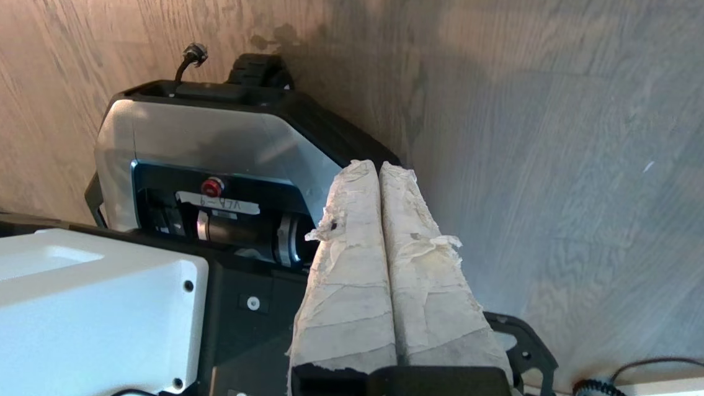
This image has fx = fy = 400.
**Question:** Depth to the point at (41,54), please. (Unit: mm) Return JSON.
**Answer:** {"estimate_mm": 832}

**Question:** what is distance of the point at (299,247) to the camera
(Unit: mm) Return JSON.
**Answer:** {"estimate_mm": 555}

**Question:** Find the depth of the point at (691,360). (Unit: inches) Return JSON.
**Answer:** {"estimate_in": 31.0}

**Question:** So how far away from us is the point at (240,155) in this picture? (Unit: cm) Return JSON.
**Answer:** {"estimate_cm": 51.4}

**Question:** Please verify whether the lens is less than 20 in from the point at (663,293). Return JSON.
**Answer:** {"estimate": false}

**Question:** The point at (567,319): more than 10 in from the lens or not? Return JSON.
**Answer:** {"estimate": true}

